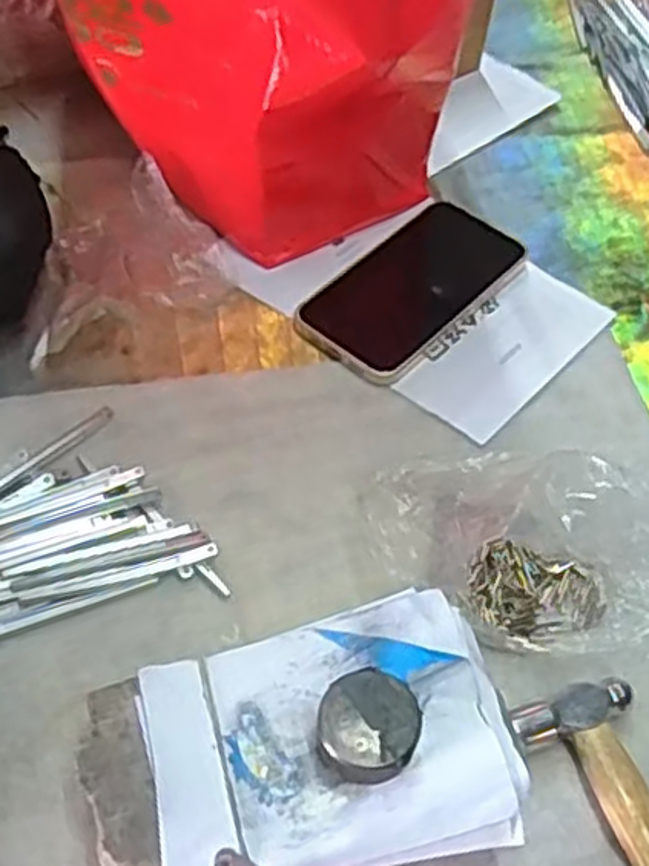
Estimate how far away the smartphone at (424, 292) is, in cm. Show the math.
Edges: (329, 355), (495, 227)
True size parallel to the image plane ≈ 12.6 cm
Size in pixels = √((495 − 329)² + (355 − 227)²) = 210 px
Focal length ≈ 920 px
Distance from the camera = focal length × true size / size in pixels = 920 × 12.6 / 210 = 55.2 cm
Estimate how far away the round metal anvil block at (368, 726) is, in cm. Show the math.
Edges: (367, 667), (367, 785)
True size parallel to the image plane ≈ 4.5 cm
Size in pixels = 785 − 667 = 118 px
Distance from the camera = focal length × true size / size in pixels = 920 × 4.5 / 118 = 35.1 cm
